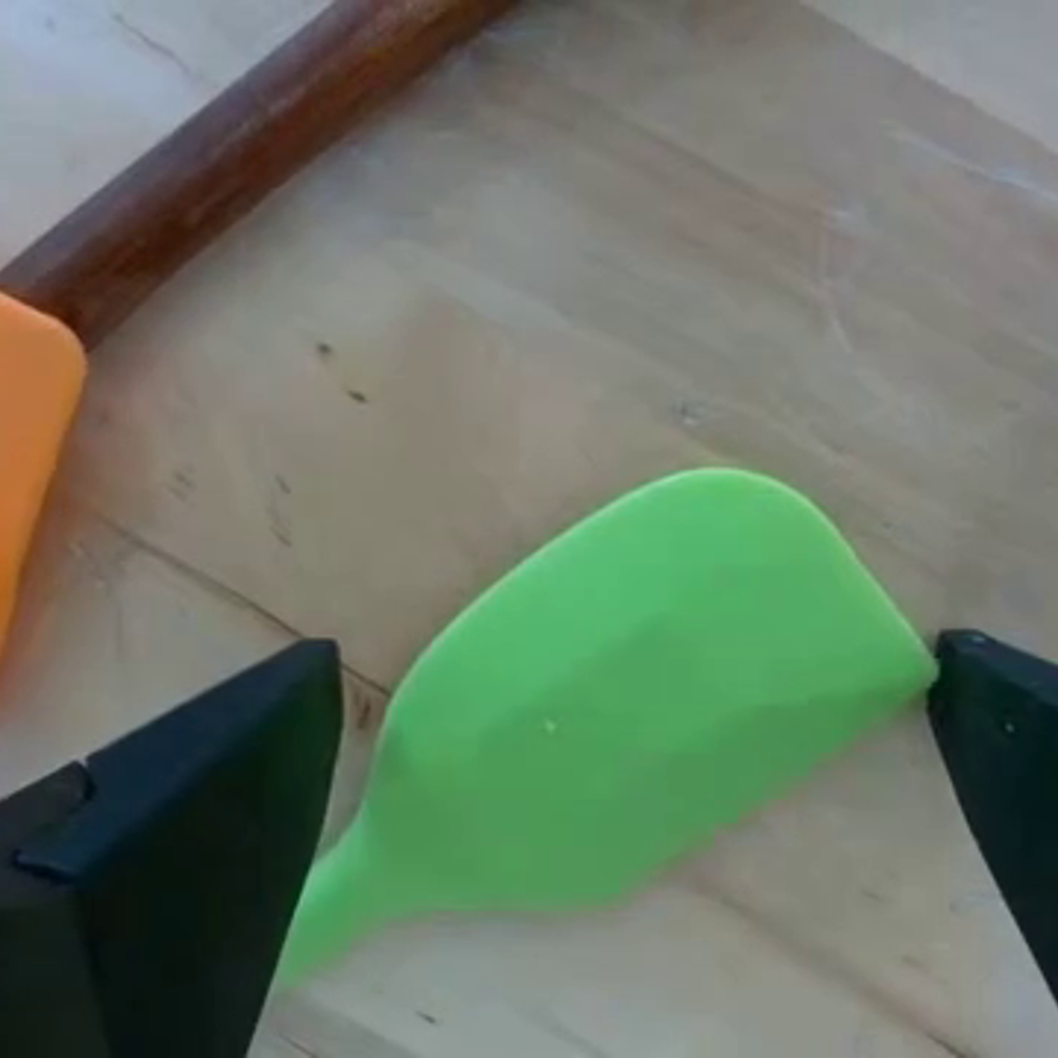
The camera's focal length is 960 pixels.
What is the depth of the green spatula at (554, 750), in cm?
10.7
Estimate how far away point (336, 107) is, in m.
0.09
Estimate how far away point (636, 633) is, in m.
0.10
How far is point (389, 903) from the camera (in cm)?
10.8
